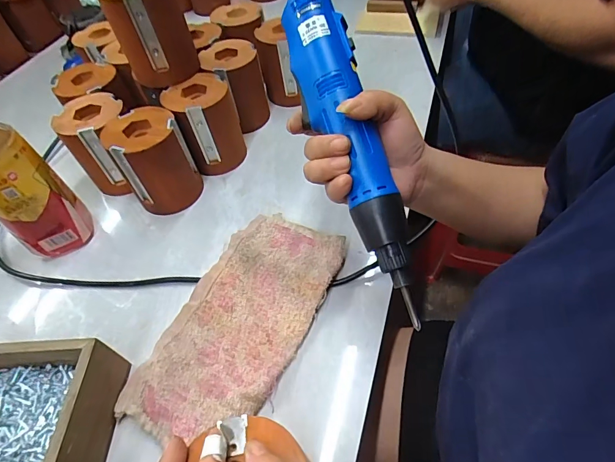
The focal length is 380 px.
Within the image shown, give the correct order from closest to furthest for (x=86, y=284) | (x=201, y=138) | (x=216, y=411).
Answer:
(x=216, y=411)
(x=86, y=284)
(x=201, y=138)

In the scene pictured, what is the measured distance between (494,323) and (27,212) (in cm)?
43.3

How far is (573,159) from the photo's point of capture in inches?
10.35

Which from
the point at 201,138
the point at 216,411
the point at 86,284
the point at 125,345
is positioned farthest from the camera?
the point at 201,138

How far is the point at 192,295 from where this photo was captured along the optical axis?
394 mm

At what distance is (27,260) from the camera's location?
17.47 inches

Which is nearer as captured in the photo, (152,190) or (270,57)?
(152,190)

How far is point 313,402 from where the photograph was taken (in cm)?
32.9

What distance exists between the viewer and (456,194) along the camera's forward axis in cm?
31.0

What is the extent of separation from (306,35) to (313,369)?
278 mm

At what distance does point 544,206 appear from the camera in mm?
323

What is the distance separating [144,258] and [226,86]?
22.0 centimetres

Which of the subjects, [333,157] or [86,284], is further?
[86,284]

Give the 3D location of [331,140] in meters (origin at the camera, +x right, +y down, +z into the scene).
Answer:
(0.018, -0.064, 0.270)

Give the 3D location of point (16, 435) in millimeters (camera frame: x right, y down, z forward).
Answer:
(-223, 157, 308)

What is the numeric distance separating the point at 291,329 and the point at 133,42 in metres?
0.36

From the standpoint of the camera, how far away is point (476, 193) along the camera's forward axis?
1.025 feet

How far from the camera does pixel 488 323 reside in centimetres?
25.0

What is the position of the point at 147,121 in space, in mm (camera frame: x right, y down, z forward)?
(-175, -121, 428)

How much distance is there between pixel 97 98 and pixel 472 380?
48.6cm

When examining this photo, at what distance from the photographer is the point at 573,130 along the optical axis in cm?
26.8

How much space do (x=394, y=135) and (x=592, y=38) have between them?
1.207 feet

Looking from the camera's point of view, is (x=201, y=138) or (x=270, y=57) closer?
(x=201, y=138)
